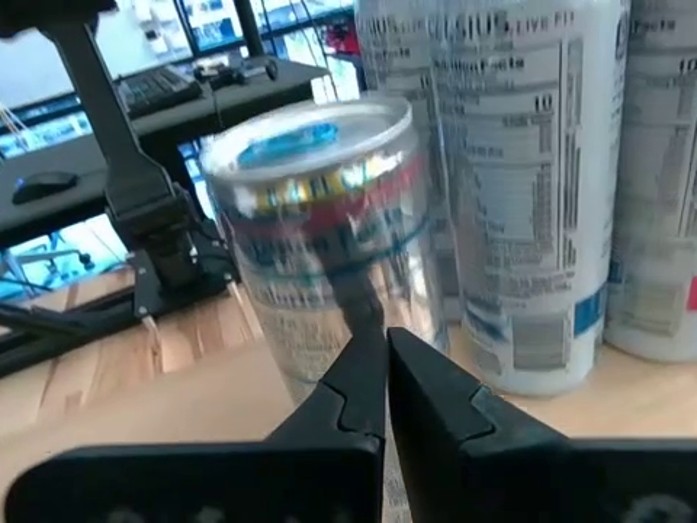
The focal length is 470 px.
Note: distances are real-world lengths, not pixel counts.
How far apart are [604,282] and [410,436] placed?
0.410 ft

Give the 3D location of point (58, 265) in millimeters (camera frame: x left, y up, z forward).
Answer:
(1754, -23, 2842)

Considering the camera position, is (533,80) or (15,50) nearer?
(533,80)

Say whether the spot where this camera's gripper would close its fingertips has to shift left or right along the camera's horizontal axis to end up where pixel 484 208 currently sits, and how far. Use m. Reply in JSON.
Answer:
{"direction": "right", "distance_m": 0.033}

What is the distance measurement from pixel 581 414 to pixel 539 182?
4.06 inches

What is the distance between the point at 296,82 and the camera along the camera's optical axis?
37.38 inches

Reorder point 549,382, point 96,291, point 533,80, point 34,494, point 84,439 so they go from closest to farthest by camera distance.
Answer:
point 34,494 → point 533,80 → point 549,382 → point 84,439 → point 96,291

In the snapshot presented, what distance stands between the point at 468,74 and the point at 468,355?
132 millimetres

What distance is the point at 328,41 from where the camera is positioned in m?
2.486

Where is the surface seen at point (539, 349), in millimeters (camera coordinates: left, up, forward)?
(-72, -33, 175)

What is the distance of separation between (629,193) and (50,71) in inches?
121.65

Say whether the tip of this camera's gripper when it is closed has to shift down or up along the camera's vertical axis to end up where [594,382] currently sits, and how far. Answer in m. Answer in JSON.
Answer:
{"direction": "down", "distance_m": 0.032}

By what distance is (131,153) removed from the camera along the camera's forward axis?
0.510 metres

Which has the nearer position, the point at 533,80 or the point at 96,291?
the point at 533,80

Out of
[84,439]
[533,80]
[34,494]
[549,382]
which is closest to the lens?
[34,494]

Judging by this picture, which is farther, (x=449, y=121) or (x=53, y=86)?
(x=53, y=86)

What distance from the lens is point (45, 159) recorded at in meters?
1.151

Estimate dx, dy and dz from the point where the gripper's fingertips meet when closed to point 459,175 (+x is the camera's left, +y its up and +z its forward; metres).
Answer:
(-0.025, 0.046, 0.043)

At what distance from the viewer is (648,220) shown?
0.163 metres

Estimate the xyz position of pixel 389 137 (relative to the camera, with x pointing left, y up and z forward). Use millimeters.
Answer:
(-9, 26, 98)

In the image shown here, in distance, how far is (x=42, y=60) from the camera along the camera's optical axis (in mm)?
2496

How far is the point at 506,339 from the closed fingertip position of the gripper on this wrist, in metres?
0.085

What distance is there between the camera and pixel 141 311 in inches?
22.06

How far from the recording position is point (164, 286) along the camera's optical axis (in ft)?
1.949

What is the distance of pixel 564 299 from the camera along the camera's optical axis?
0.531ft

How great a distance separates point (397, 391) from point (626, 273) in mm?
136
